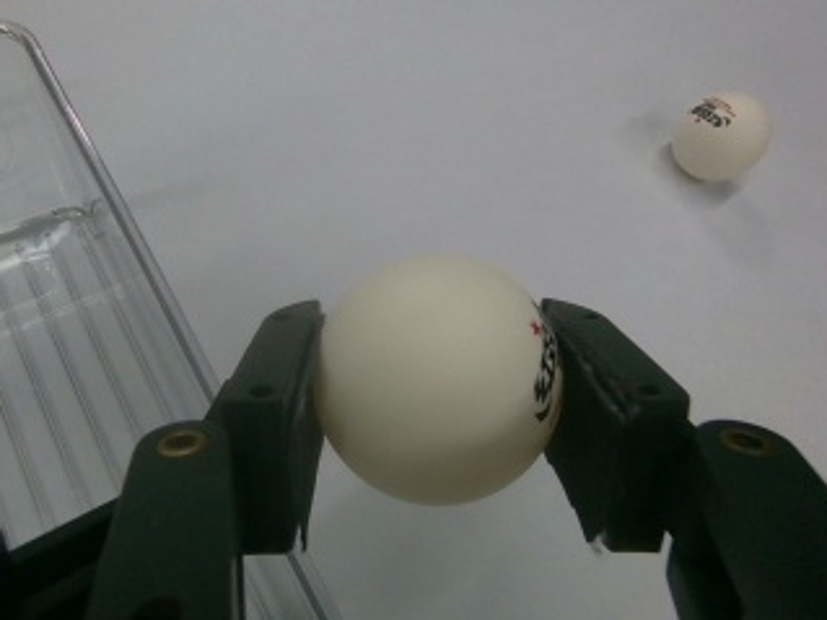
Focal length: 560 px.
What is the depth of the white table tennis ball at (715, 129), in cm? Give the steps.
True span ≈ 3.6 cm
Edge pixels: (697, 104), (745, 169)
Span in pixels = √((745 - 697)² + (169 - 104)²) = 81 px
Depth = focal length · true span / span in pixels = 560 · 3.6 / 81 = 24.9 cm
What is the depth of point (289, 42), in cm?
26.3
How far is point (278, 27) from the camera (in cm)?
26.6
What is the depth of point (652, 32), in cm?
32.4
